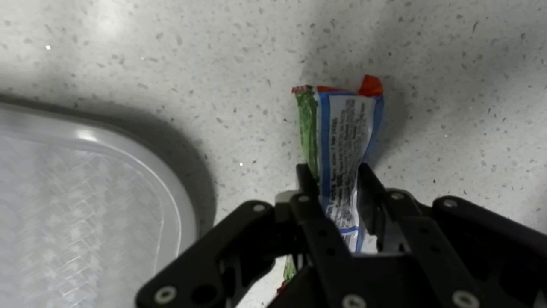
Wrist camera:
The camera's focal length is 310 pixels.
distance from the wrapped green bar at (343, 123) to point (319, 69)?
3.9 cm.
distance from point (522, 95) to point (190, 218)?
20.2 cm.
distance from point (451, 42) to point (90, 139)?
19.0 cm.
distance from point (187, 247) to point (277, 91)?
9.7 cm.
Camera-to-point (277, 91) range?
16.6 cm.
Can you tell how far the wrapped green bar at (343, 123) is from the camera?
14.2 cm.
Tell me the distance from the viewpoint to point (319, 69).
16.5 cm.
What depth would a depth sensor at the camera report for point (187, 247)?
17.0 cm.
